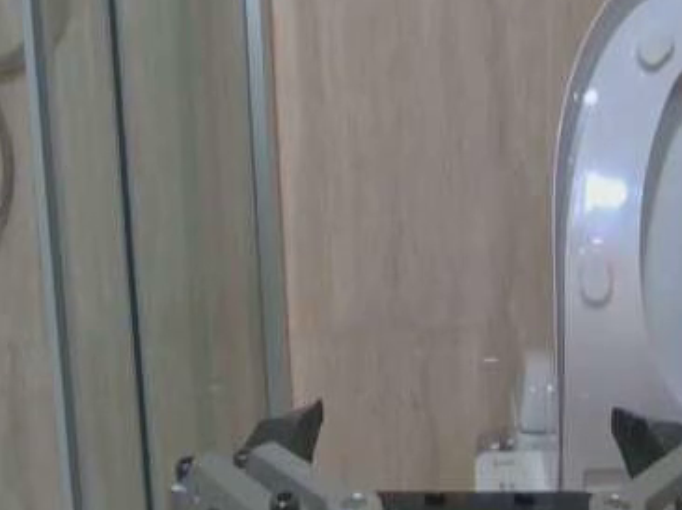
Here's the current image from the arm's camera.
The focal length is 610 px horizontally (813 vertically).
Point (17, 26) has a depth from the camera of 98.8 centimetres.
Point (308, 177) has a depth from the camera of 93.8 centimetres.
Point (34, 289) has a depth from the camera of 102.2 centimetres.
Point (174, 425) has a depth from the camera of 71.4 centimetres.
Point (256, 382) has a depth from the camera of 94.3 centimetres.
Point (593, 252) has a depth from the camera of 55.9 centimetres.
